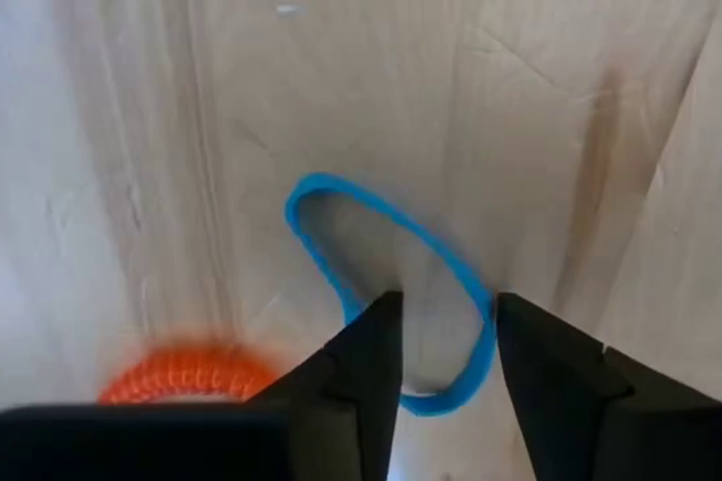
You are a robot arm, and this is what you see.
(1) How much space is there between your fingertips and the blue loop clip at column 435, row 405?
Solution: approximately 3.3 centimetres
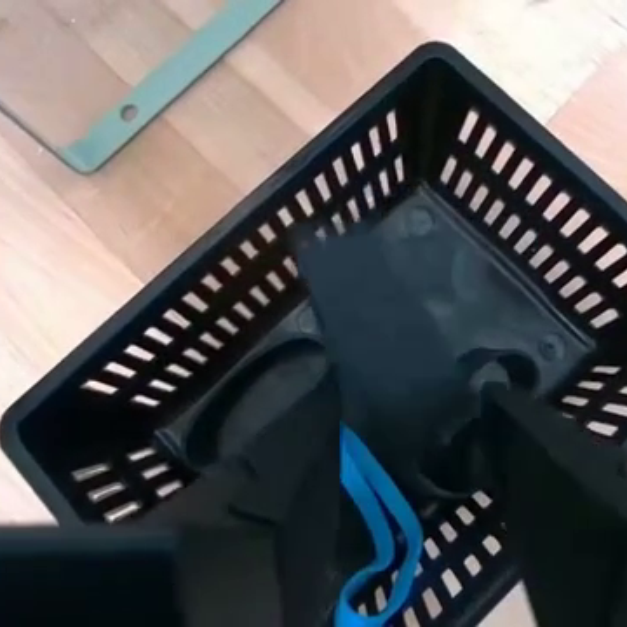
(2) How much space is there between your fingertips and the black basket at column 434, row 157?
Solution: approximately 10.5 centimetres
